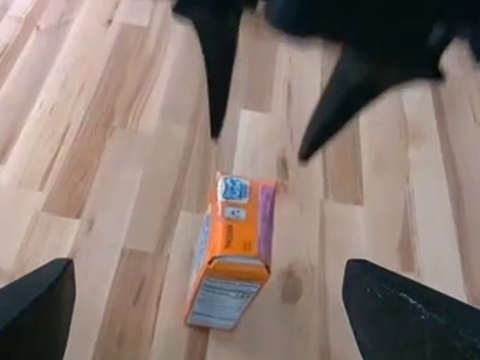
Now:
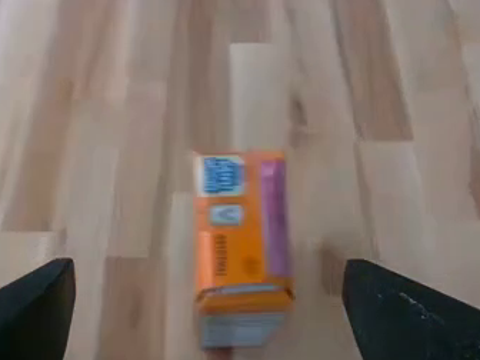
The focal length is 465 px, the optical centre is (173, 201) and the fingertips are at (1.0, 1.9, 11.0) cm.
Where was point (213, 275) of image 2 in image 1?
[221, 247]
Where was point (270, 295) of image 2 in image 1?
[257, 268]
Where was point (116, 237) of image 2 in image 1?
[132, 234]
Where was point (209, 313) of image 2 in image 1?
[211, 275]
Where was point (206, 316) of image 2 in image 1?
[207, 279]
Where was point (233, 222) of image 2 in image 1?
[239, 218]
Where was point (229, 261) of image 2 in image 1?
[233, 241]
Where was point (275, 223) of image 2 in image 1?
[266, 224]
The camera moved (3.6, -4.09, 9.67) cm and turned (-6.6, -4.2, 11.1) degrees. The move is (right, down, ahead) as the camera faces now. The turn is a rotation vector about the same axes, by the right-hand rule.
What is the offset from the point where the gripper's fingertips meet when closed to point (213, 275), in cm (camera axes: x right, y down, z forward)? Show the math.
Match in image 1: (221, 247)
Lens distortion: small
Corrected for the turn = (221, 247) rotated by (6.6, 4.2, -11.1) degrees = (258, 180)
Parallax in y = 180 - 275 = -95 px
Pixels from centre = 180 - 201 = -21 px
Depth = (focal length * move down - pixels from centre * move ahead) / parallax = (465 * (-4.09) - (-21) * 9.67) / (-95) = (-1901.85 - (-203.07)) / (-95) = -1698.78 / (-95) = 17.9 cm
Right of the camera = (x - centre x) * depth / focal length = (213 - 173) * 17.9 / 465 = 1.5 cm
Down from the camera = (y - centre y) * depth / focal length = (275 - 201) * 17.9 / 465 = 2.8 cm
Offset = (right, down, depth) - fingertips = (1.5, 2.8, 17.9) - (1.0, 1.9, 11.0) = (0.5, 0.9, 6.9) cm
Is that point where the fingertips would close? no
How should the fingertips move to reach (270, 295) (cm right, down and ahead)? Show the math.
Match in image 1: (257, 268)
Lens distortion: small
Corrected for the turn = (257, 268) rotated by (6.6, 4.2, -11.1) degrees = (298, 194)
Parallax in y = 194 - 295 = -101 px
Pixels from centre = 194 - 201 = -7 px
Depth = (focal length * move down - pixels from centre * move ahead) / parallax = (465 * (-4.09) - (-7) * 9.67) / (-101) = (-1901.85 - (-67.69)) / (-101) = -1834.16 / (-101) = 18.2 cm
Right of the camera = (x - centre x) * depth / focal length = (270 - 173) * 18.2 / 465 = 3.8 cm
Down from the camera = (y - centre y) * depth / focal length = (295 - 201) * 18.2 / 465 = 3.7 cm
Offset = (right, down, depth) - fingertips = (3.8, 3.7, 18.2) - (1.0, 1.9, 11.0) = (2.8, 1.8, 7.2) cm
Is that point where the fingertips would close? no
